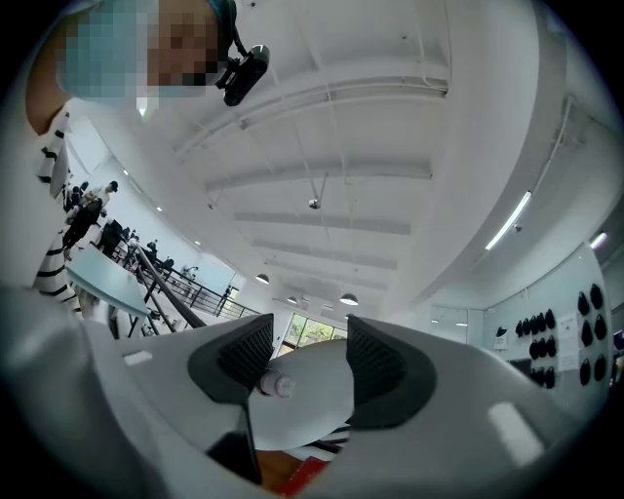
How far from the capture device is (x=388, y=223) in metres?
3.147

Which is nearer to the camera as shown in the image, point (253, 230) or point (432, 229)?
point (432, 229)

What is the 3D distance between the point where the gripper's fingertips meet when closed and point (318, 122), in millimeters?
2624

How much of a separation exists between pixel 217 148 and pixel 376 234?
14.301ft

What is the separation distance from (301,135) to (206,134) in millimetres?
2127

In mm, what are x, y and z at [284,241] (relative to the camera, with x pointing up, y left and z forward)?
(148, 840, 5383)

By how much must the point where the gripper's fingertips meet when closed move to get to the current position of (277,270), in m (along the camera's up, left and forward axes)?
(-1.155, 1.406, 6.789)

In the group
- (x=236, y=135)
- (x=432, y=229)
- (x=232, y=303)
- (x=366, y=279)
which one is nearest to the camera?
(x=432, y=229)

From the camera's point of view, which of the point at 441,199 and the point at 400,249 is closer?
the point at 441,199

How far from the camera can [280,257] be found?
6.188 metres

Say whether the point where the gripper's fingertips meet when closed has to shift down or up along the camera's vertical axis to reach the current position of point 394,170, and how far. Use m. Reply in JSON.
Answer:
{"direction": "up", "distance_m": 1.303}

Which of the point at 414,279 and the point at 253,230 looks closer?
the point at 414,279

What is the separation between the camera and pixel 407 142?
1689 mm

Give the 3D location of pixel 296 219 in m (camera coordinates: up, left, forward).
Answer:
(0.727, 0.288, 4.151)

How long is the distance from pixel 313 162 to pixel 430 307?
12.799 feet

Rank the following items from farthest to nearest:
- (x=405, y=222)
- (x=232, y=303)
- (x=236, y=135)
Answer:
1. (x=232, y=303)
2. (x=405, y=222)
3. (x=236, y=135)

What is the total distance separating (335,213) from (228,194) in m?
3.387

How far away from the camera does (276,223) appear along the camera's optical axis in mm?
4621

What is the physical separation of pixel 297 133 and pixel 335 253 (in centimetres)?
366.7

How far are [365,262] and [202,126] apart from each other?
5.489 m

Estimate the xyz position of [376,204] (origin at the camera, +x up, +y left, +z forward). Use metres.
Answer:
(0.861, -1.464, 2.858)

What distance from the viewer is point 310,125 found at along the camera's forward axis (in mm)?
1944

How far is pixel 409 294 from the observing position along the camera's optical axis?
254.8 centimetres

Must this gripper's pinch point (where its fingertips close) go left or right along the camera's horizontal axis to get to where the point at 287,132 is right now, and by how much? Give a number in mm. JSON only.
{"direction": "left", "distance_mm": 332}

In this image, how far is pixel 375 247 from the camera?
389.6 cm

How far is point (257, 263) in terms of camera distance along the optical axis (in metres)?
6.754

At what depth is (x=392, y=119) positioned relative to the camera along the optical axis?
1505mm
